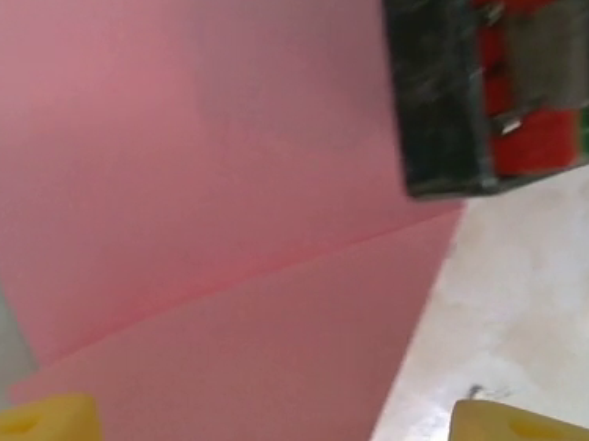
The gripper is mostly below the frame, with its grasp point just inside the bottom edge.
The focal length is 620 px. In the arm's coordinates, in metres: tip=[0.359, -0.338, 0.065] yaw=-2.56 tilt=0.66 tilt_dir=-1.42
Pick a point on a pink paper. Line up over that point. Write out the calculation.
Pink paper: pixel (241, 399)
Going straight down, the gripper lands at: (247, 407)
Error right in the image ≈ 0.000 m
Error up in the image ≈ 0.001 m
Image right, in the arm's axes = (cos(yaw), sin(yaw)) = (cos(-2.56), sin(-2.56)) = (-0.836, -0.549)
Image up, in the arm's axes = (-sin(yaw), cos(yaw)) = (0.549, -0.836)
Move = error right · image right + error up · image up = 0.000 · (-0.836, -0.549) + 0.001 · (0.549, -0.836) = (0.001, -0.001) m
Goal = tip + move = (0.359, -0.338) + (0.001, -0.001) = (0.360, -0.339) m
Distance to move = √(0.001² + (-0.001)²) = 0.001 m
Lined up before moving (within 0.02 m)? 0.001 < 0.02, so yes
